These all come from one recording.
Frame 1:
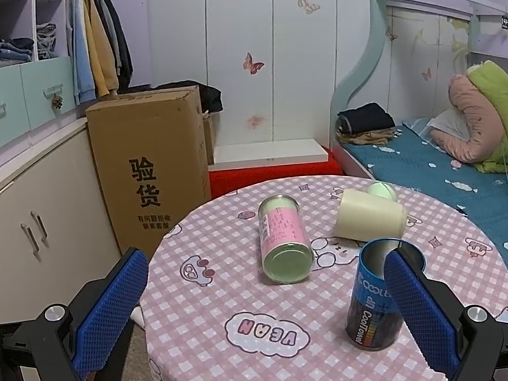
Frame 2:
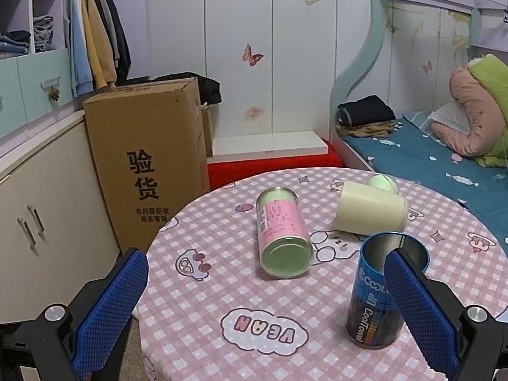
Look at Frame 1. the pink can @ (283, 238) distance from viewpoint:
364 mm
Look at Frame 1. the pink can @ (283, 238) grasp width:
61 mm
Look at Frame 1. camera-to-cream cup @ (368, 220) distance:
415 mm
